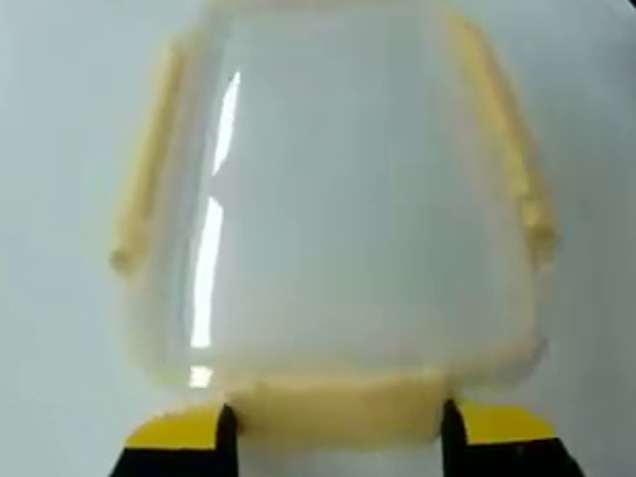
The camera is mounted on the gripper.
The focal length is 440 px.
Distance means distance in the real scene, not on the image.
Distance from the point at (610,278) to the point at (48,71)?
29.9 cm

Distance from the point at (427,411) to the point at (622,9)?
27.7 cm

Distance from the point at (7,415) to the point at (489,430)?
16.1 cm

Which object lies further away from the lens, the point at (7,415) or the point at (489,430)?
the point at (7,415)

